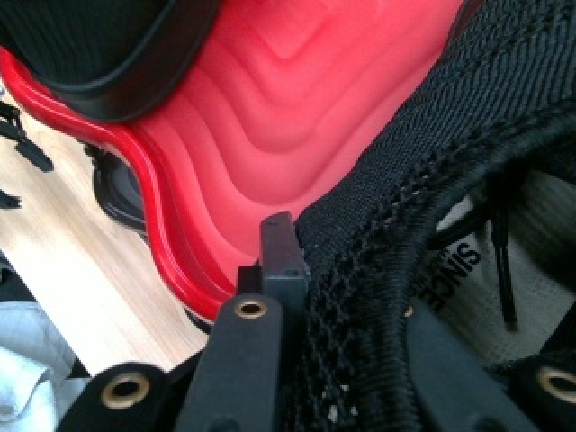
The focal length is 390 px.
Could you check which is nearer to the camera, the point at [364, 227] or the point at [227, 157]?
Pretty sure it's the point at [364, 227].
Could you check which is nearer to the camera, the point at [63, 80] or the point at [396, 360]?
Pretty sure it's the point at [396, 360].
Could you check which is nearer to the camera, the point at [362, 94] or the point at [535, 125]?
Pretty sure it's the point at [535, 125].
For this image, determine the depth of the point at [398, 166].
I'd estimate 8.7cm.
